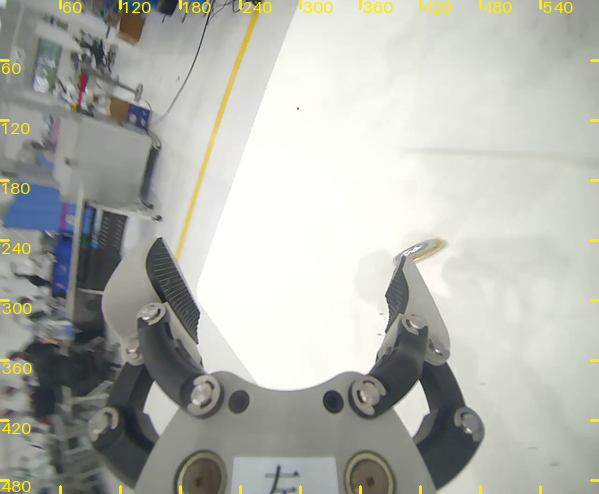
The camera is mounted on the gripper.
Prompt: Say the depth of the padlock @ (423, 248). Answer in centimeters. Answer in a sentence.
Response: In this image, the depth of the padlock @ (423, 248) is roughly 21.6 cm.

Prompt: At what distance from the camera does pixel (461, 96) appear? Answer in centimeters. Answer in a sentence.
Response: Measured from the camera, pixel (461, 96) is 20.6 cm away.

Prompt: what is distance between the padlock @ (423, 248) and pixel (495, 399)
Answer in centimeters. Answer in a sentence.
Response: A straight line from the padlock @ (423, 248) to pixel (495, 399) would be 15.0 cm long.

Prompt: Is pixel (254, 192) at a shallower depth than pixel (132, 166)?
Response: yes

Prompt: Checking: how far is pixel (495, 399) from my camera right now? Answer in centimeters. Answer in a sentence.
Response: In this image, the depth of pixel (495, 399) is roughly 18.4 cm.

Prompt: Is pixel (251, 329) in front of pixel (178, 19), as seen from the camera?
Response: yes

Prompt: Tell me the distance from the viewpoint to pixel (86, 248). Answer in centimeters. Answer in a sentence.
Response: Relative to the camera, pixel (86, 248) sits at a depth of 228.8 cm.

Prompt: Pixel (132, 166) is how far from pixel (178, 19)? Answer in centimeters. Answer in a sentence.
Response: distance from pixel (178, 19) to pixel (132, 166) is roughly 200.6 cm

